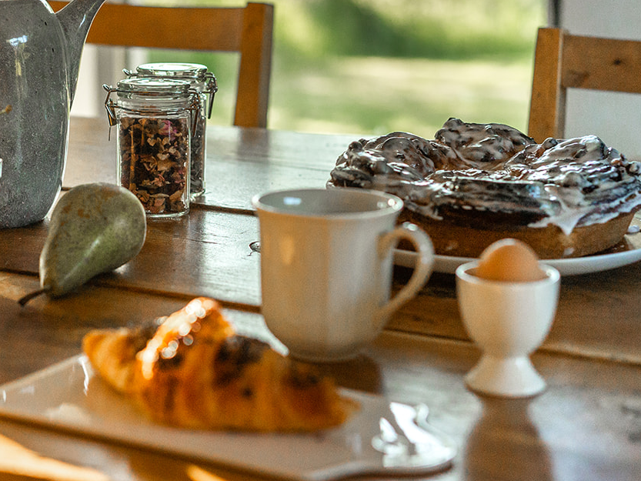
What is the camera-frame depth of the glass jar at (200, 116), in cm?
102.4
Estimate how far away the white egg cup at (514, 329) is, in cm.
58.6
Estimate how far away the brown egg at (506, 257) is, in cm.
58.8
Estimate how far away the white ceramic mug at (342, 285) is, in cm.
61.9
